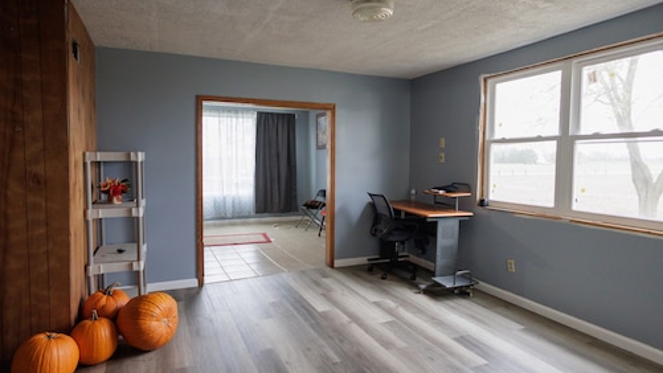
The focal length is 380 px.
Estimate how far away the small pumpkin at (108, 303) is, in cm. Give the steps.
Endpoints: (84, 301), (128, 301)
True span ~ 30.7 cm
Span in the image = 128 - 84 = 44 px
Distance from the camera = focal length * true span / span in the image = 380 * 30.7 / 44 = 265.1 cm
